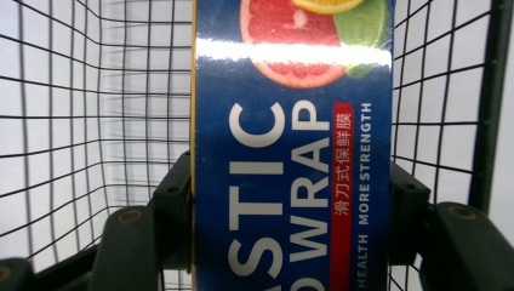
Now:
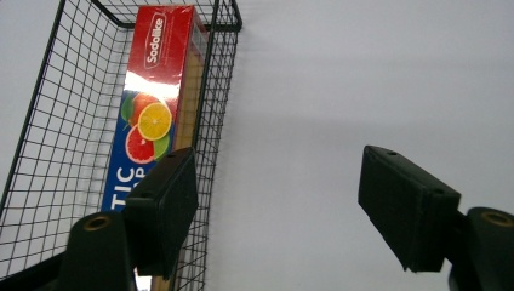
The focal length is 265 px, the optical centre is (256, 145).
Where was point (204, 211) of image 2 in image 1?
hidden
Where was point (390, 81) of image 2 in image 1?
out of view
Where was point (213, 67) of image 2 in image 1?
out of view
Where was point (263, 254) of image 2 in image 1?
hidden
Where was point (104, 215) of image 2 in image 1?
on the gripper
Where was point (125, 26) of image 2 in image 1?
out of view
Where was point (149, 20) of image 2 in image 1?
out of view
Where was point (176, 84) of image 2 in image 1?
out of view
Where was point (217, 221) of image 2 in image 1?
hidden
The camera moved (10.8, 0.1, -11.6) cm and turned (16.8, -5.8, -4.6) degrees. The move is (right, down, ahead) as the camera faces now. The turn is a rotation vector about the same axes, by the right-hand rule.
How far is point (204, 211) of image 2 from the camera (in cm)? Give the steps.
In image 1: hidden, so can't triangulate
Depth by eye ≈ 25.1 cm
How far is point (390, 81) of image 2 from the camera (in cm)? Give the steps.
In image 1: out of view, so can't triangulate
Depth by eye ≈ 24.8 cm
